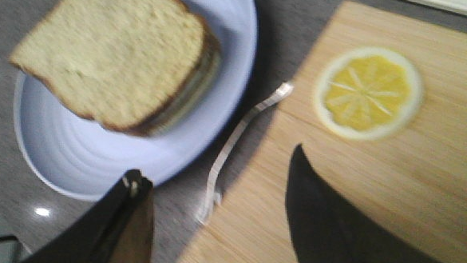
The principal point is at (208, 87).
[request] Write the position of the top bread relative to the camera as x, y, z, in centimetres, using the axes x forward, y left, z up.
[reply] (27.7, 6.2, 2.5)
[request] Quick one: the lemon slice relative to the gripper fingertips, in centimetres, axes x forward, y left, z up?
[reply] (11.2, -8.9, 2.8)
